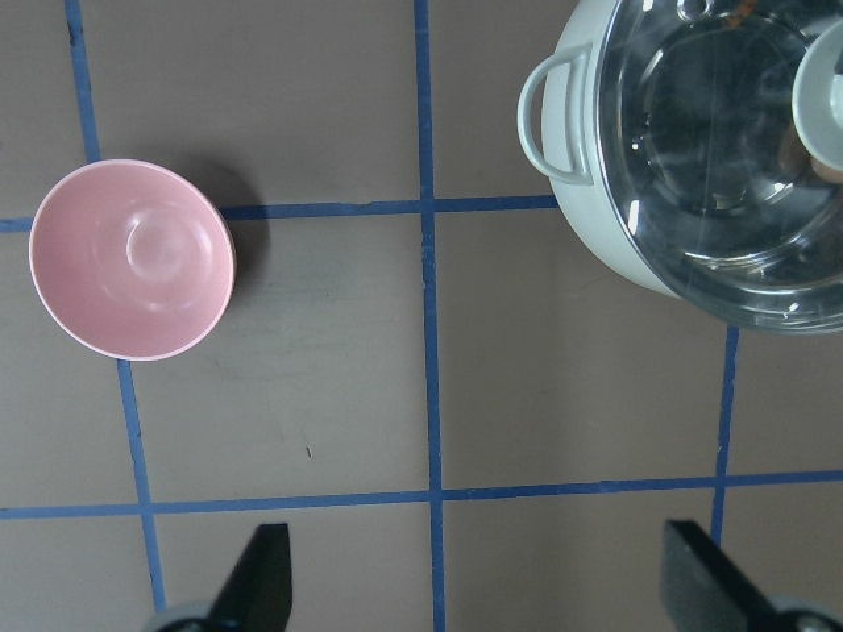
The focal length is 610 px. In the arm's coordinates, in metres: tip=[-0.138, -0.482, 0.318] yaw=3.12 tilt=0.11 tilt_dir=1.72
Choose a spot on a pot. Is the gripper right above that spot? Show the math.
Pot: pixel (606, 250)
Spot straight below the gripper: (433, 306)
Error right in the picture ≈ 0.107 m
Error up in the picture ≈ 0.050 m
Picture right, in the arm's axes = (cos(yaw), sin(yaw)) = (cos(3.12), sin(3.12)) = (-1.000, 0.022)
Picture up, in the arm's axes = (-sin(yaw), cos(yaw)) = (-0.022, -1.000)
Move = error right × picture right + error up × picture up = 0.107 × (-1.000, 0.022) + 0.050 × (-0.022, -1.000) = (-0.108, -0.048) m
Goal = tip + move = (-0.138, -0.482) + (-0.108, -0.048) = (-0.246, -0.530) m
Length of the move = √((-0.108)² + (-0.048)²) = 0.118 m
Lined up (within 0.02 m)? 0.118 ≥ 0.02, so no
